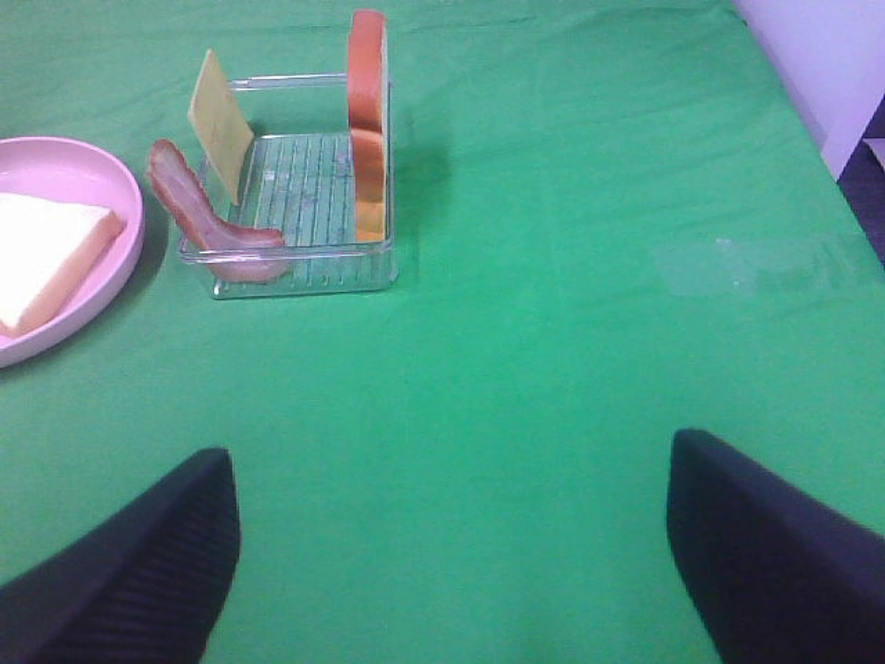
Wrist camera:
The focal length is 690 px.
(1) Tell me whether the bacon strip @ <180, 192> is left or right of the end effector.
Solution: left
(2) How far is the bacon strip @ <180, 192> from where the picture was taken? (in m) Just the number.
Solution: 0.429
